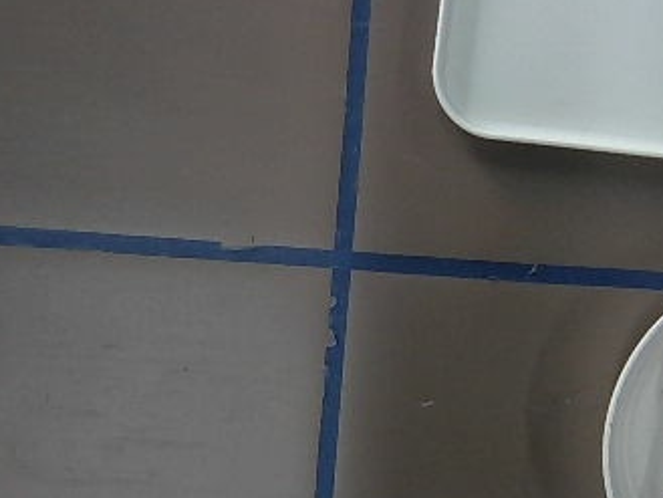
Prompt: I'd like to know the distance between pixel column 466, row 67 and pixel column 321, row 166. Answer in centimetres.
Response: Looks like 9.0 centimetres.

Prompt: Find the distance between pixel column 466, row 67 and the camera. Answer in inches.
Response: About 19.1 inches.

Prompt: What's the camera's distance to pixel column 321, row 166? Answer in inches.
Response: The camera is 19.3 inches from pixel column 321, row 166.

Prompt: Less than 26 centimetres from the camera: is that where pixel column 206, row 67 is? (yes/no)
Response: no

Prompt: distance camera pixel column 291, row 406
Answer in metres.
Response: Depth: 0.496 metres.

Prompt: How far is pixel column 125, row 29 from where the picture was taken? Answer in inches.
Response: About 19.2 inches.

